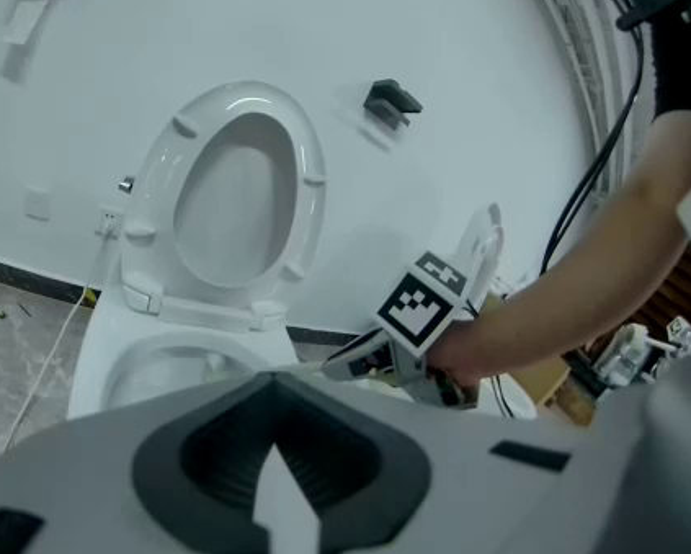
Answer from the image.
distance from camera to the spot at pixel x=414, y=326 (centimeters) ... 23.3
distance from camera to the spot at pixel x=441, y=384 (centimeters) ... 24.7
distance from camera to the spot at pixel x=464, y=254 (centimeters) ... 94.1
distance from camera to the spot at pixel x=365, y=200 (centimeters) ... 96.3
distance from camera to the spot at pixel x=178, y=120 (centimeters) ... 27.6
